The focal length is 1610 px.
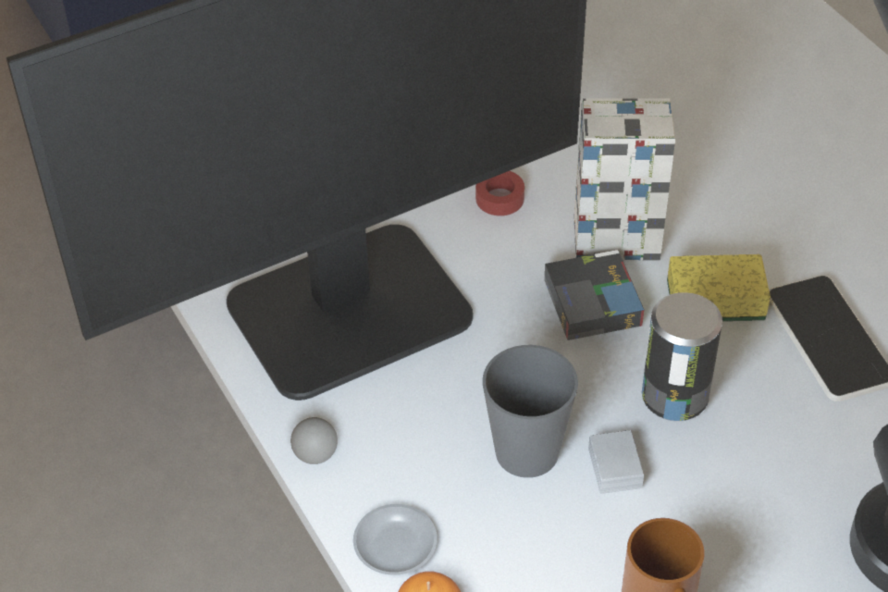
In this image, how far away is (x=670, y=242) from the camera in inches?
68.25

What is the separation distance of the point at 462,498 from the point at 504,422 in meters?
0.10

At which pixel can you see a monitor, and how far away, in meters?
(290, 161), 1.478 meters

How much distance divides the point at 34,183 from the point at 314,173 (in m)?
1.31

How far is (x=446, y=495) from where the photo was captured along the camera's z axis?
4.980ft

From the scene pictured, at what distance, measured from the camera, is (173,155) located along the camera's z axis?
1402 millimetres

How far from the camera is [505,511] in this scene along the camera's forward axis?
150.5cm

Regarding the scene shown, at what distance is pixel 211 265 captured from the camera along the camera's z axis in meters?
1.52

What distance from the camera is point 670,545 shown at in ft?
4.67

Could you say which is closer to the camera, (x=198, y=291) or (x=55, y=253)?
(x=198, y=291)

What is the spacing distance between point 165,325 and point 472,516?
108.7 cm

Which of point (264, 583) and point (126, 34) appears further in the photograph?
point (264, 583)

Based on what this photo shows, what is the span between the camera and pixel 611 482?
4.936 ft

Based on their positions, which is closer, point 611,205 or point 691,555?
point 691,555

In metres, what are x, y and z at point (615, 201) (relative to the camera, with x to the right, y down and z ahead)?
(0.176, -0.097, 1.651)

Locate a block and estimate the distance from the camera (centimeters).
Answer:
(615, 462), 151.3 centimeters

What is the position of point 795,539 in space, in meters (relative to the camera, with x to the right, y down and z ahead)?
(0.322, 0.224, 1.480)

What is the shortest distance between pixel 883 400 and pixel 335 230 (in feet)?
1.85

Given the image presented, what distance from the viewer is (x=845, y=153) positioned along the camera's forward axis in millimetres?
1824
